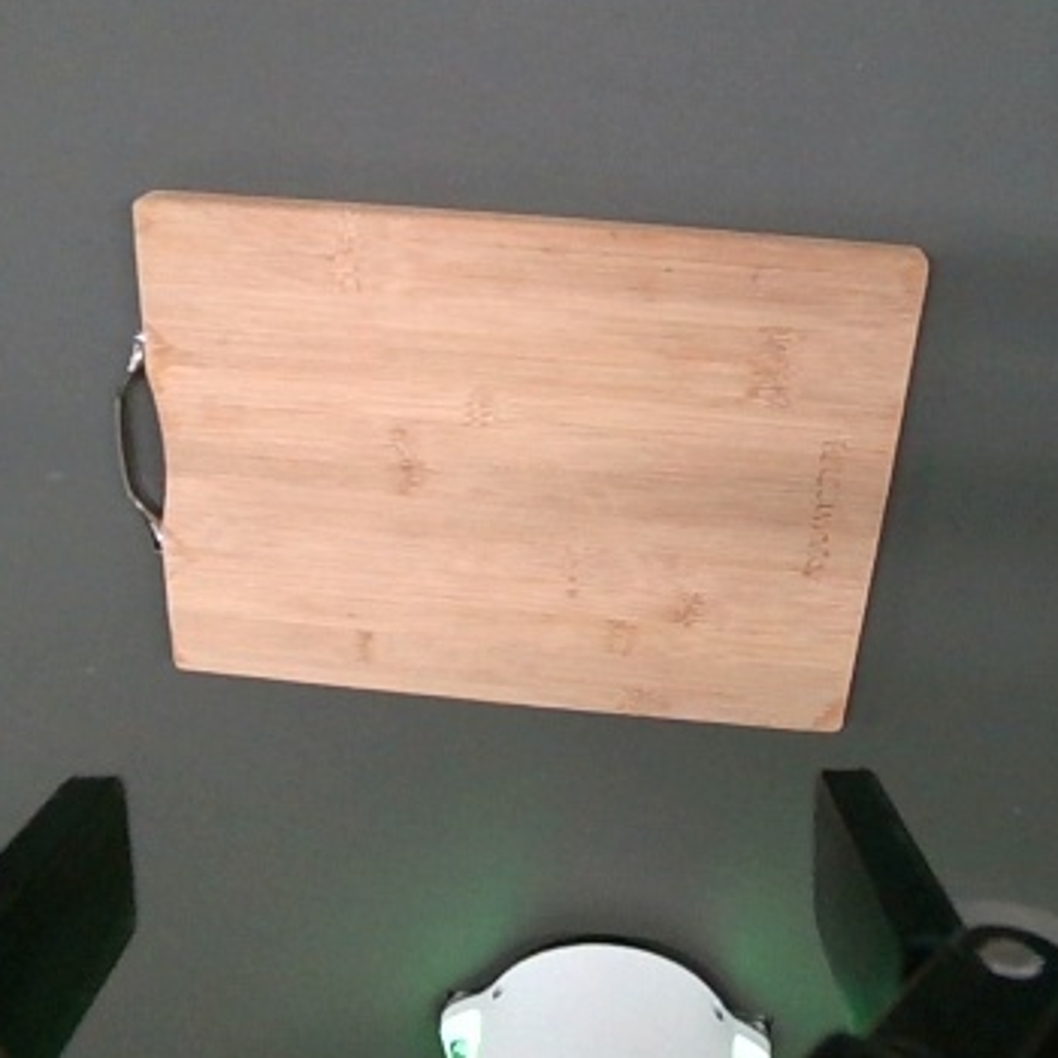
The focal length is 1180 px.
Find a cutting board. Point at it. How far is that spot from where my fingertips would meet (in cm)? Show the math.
Where the fingertips would meet: at (476, 849), depth ≈ 16.4 cm
Cutting board: at (524, 460), depth ≈ 52.1 cm
Forward = object depth − fingertip depth = 52.1 − 16.4 = 35.7 cm
Right of the fingertips ≈ -0.1 cm
Down from the fingertips ≈ -3.8 cm
Straight-line distance = √(forward² + right² + down²) = √(35.7² + (-0.1)² + (-3.8)²) = 35.9 cm
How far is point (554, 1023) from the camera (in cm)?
61.8
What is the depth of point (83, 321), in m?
0.525
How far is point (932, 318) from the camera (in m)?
0.494
